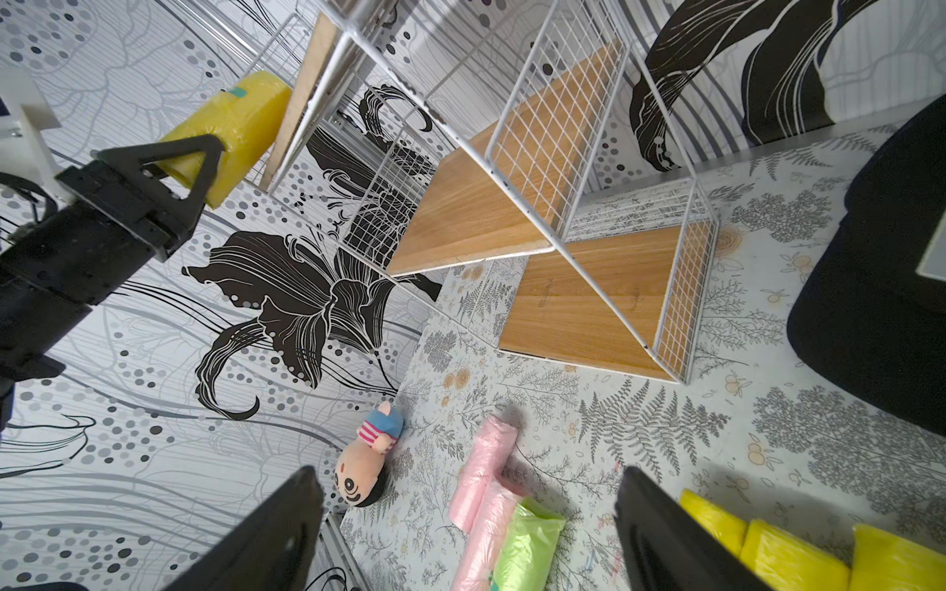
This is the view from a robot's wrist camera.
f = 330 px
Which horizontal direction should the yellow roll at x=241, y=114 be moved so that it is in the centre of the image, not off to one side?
Right
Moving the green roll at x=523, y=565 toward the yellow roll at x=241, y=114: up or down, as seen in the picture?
Up
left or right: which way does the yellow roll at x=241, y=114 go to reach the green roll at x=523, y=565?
Right
